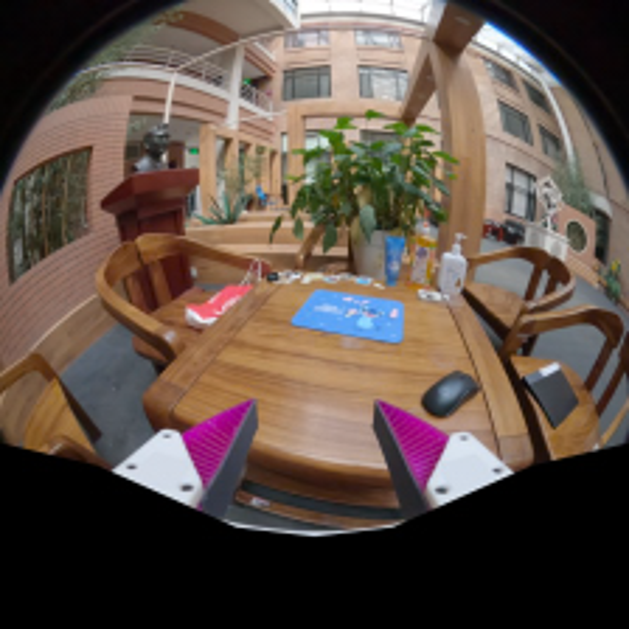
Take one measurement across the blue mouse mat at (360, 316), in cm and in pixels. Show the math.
True span ≈ 25.5 cm
Opposite edges: (303, 307), (403, 323)
Span in the image = √((403 − 303)² + (323 − 307)²) = 101 px
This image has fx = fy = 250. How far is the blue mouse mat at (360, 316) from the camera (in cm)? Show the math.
Depth = focal length × true span ÷ span in the image = 250 × 25.5 ÷ 101 = 63.1 cm
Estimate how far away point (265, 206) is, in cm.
616.1
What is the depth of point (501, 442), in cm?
25.4
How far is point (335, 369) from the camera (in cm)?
43.8
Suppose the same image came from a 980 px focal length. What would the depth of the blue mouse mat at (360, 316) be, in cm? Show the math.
Depth = focal length × true span ÷ span in the image = 980 × 25.5 ÷ 101 = 247.4 cm
